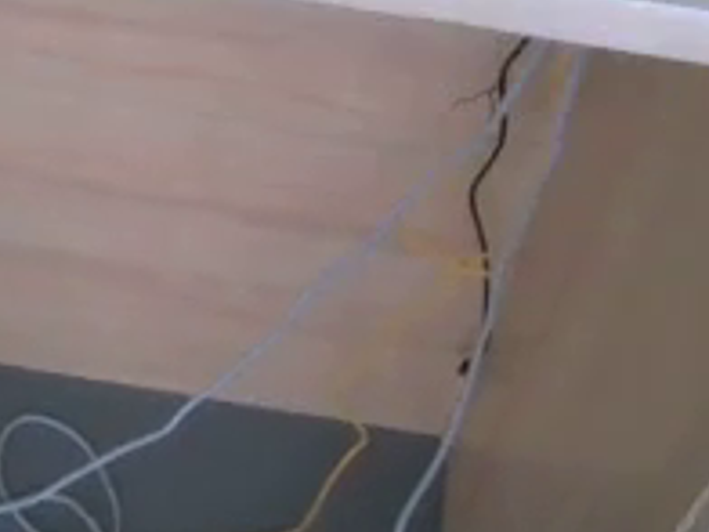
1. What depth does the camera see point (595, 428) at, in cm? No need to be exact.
77 centimeters.
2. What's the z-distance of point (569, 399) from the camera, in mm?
841 millimeters.
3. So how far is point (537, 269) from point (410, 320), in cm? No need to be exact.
22 centimeters.
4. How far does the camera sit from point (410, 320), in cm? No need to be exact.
118 centimeters.
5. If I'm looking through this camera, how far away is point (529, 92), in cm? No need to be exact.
94 centimeters.
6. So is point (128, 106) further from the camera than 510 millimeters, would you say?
Yes.
